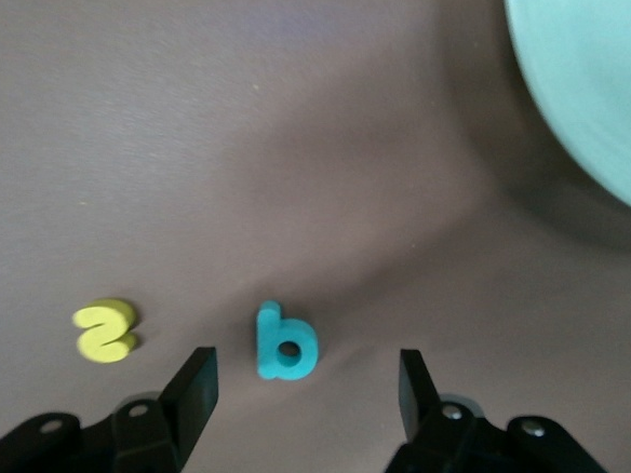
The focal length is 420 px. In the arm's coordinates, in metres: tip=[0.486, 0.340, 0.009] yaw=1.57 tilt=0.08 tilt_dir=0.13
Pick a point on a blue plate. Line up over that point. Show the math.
Blue plate: pixel (596, 18)
Where the gripper would land: (312, 357)
Offset right in the picture ~ 0.103 m
Offset up in the picture ~ 0.128 m
Picture right, in the arm's axes = (cos(yaw), sin(yaw)) = (cos(1.57), sin(1.57)) = (0.001, 1.000)
Picture up, in the arm's axes = (-sin(yaw), cos(yaw)) = (-1.000, 0.001)
Move = offset right * picture right + offset up * picture up = 0.103 * (0.001, 1.000) + 0.128 * (-1.000, 0.001) = (-0.128, 0.103) m
Goal = tip + move = (0.486, 0.340) + (-0.128, 0.103) = (0.358, 0.443) m
Distance to move = sqrt((-0.128)**2 + 0.103**2) = 0.164 m
Lined up to begin with (within 0.02 m)? 0.164 >= 0.02, so no
